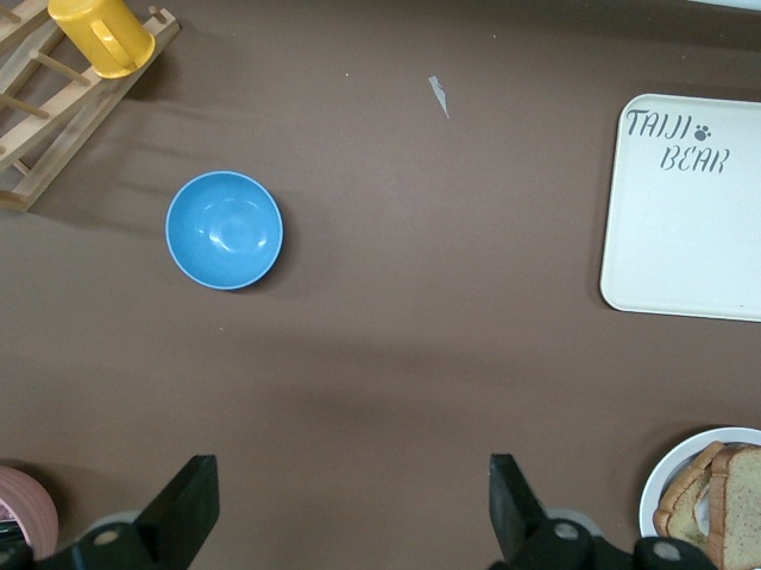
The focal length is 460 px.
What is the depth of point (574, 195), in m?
0.567
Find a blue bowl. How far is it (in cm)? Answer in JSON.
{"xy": [222, 216], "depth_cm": 55.3}
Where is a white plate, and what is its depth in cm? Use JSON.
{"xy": [683, 454], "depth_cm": 56.3}
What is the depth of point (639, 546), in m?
0.097
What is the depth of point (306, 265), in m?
0.575
